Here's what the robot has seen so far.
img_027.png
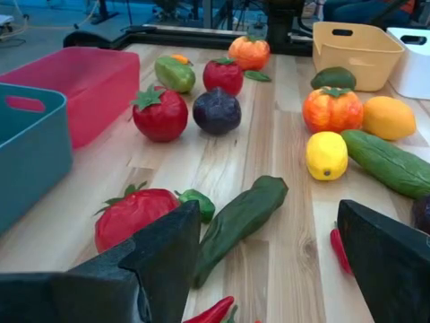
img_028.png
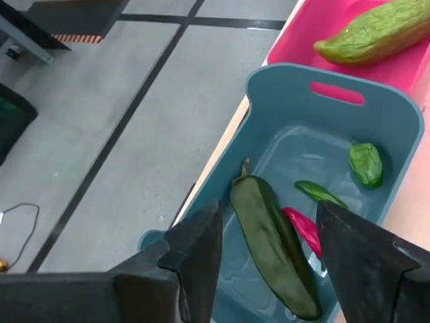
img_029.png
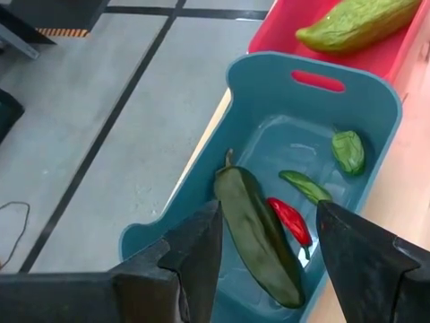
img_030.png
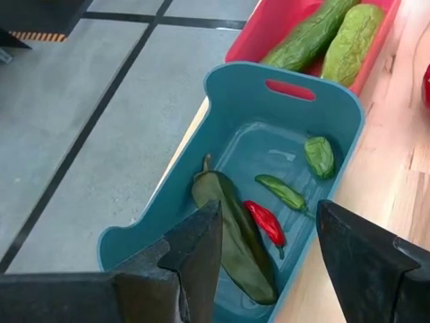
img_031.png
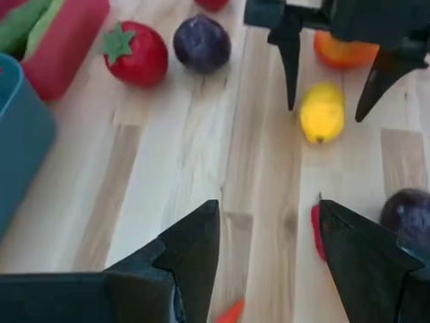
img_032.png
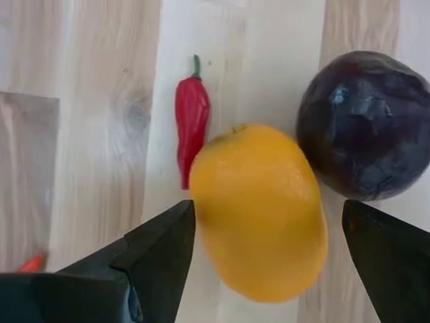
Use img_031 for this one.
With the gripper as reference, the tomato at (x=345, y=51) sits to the right.
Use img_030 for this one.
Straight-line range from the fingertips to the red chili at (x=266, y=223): 0.152 m.
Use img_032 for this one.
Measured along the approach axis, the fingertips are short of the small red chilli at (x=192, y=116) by 0.045 m.
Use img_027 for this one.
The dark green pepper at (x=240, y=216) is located 0.138 m from the end effector's fingertips.
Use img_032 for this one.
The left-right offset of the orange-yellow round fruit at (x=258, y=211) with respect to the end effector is 0.004 m left.
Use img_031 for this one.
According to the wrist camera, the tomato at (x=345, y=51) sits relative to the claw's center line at 0.064 m up.
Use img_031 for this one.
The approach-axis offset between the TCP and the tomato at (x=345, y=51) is 0.242 m.
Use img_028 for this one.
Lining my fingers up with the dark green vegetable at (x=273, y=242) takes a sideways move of 0.013 m right.
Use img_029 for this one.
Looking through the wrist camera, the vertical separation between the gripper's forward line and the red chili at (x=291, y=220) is 0.073 m down.
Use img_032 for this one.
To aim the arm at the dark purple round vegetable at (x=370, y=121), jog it 0.039 m right and 0.033 m up.
